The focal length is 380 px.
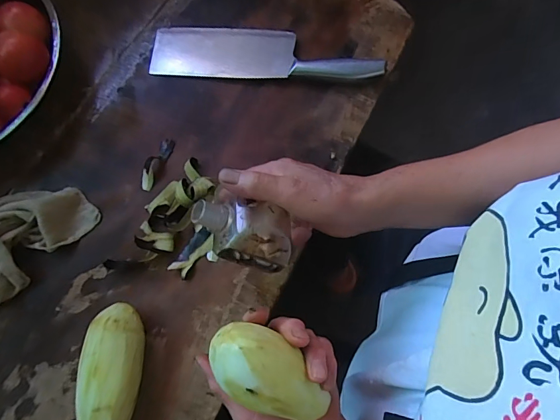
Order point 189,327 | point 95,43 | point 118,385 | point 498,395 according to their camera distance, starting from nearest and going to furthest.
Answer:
1. point 498,395
2. point 118,385
3. point 189,327
4. point 95,43

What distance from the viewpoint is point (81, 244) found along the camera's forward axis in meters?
0.414

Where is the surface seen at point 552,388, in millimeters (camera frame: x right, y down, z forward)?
(134, 88, 181)

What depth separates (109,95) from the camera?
0.471 metres

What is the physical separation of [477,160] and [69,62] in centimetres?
46.4

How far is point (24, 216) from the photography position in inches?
15.50

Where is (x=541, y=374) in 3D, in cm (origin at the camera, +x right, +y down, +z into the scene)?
(13.4, 8.5, 19.0)

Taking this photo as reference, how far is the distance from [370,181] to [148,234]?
0.803ft

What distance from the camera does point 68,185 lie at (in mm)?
429

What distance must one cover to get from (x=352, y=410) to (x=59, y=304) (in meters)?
0.316

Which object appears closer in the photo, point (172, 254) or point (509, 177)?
point (509, 177)

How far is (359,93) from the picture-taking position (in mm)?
471

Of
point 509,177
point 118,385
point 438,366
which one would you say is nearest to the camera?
point 438,366

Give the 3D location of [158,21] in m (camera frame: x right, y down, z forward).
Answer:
(-0.161, -0.250, 0.509)

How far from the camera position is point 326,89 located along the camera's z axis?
0.468m

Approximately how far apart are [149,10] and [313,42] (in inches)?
9.03

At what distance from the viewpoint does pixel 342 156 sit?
17.46 inches

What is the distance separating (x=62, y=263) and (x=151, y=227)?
99 millimetres

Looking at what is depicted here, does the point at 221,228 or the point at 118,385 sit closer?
the point at 221,228

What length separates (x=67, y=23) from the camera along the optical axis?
1.602 feet

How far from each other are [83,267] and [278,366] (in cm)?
26.5

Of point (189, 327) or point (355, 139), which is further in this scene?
point (355, 139)

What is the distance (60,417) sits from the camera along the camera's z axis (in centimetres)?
36.2
